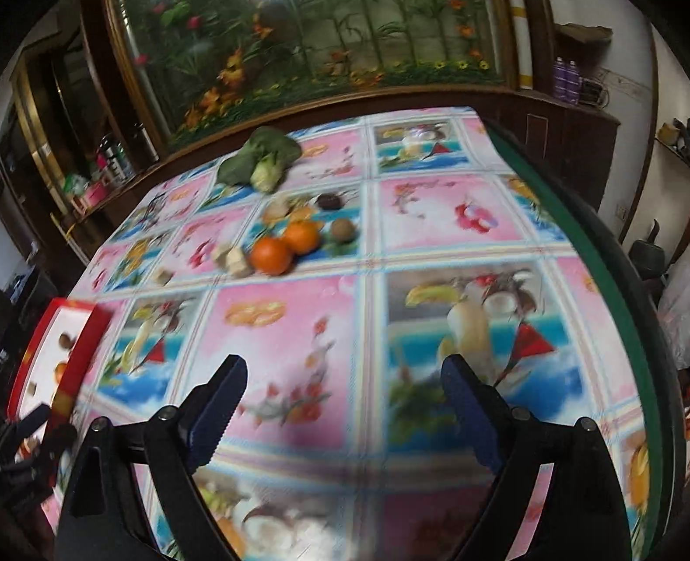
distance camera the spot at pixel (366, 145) 351 millimeters from the camera.
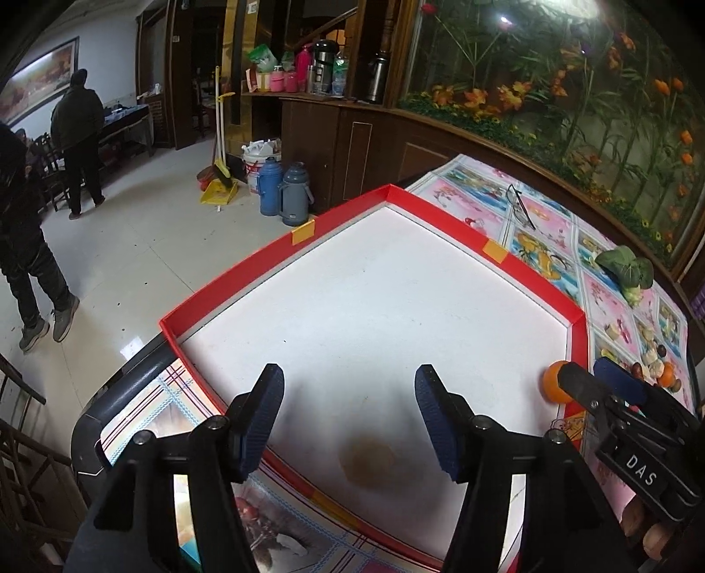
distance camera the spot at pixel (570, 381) 118 millimeters from the camera.
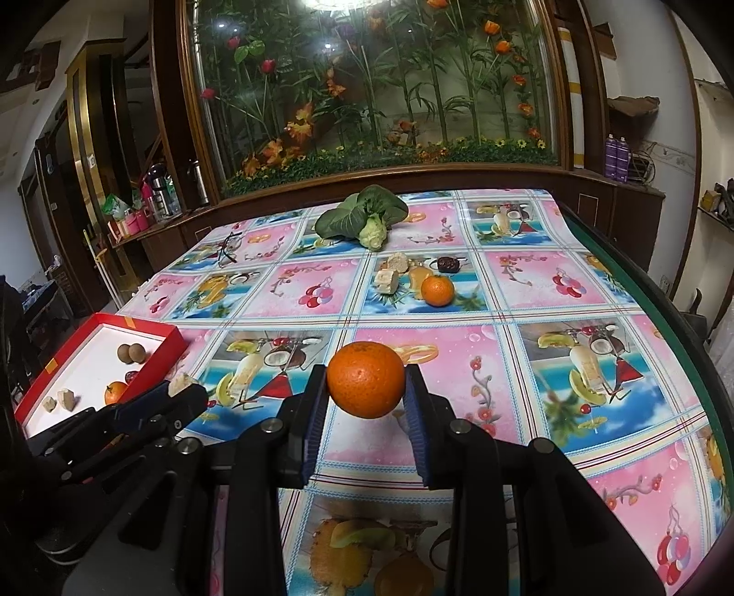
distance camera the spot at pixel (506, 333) 211 millimeters from the camera.
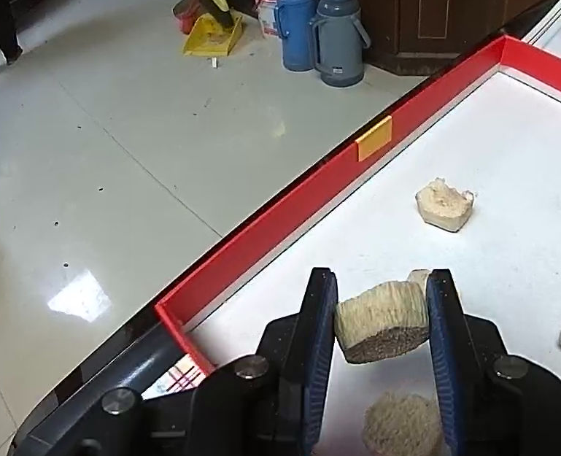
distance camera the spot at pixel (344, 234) 196 millimeters from the camera.
